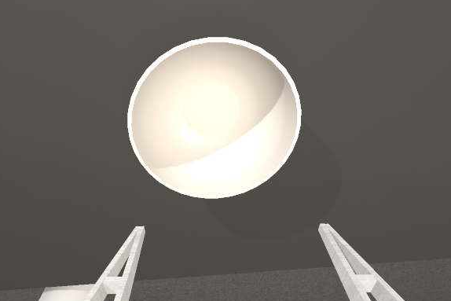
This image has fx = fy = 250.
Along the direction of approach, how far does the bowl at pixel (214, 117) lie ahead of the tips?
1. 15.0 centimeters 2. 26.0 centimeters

1.

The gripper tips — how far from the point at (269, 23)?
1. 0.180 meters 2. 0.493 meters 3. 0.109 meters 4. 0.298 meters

1.

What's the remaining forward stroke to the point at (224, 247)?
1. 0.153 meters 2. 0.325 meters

1.

